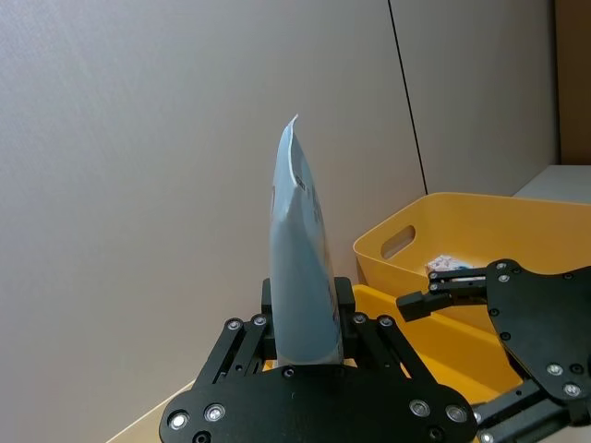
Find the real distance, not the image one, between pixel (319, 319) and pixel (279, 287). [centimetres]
2.0 centimetres

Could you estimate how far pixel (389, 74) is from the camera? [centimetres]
50.9 centimetres

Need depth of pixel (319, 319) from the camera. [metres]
0.134 metres

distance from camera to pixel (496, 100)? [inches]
26.2 inches

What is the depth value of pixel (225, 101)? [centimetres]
38.6 centimetres

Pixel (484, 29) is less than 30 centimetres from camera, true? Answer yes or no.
No

